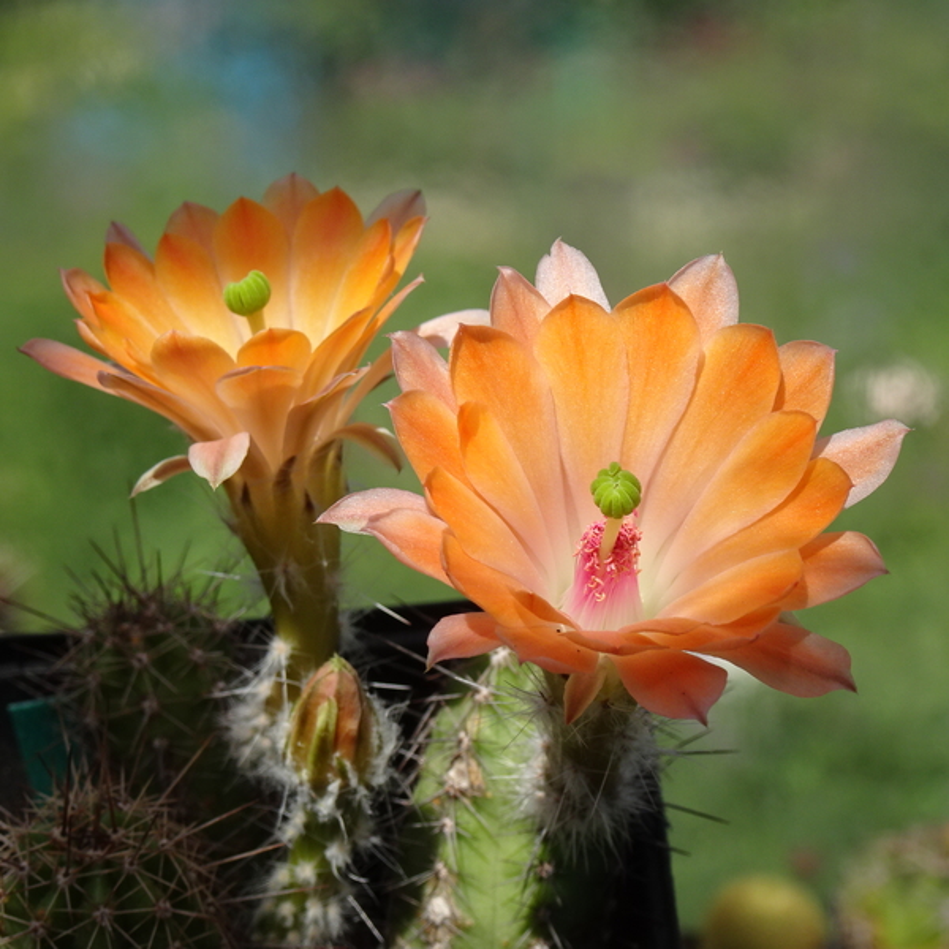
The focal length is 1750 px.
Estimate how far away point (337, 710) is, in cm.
24.4
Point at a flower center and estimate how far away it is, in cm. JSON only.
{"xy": [608, 557], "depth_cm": 24.0}
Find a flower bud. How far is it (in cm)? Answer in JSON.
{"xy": [332, 729], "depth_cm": 24.4}
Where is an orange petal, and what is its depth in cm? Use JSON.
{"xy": [709, 426], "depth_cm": 23.5}
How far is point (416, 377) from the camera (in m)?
0.23
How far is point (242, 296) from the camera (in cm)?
25.3
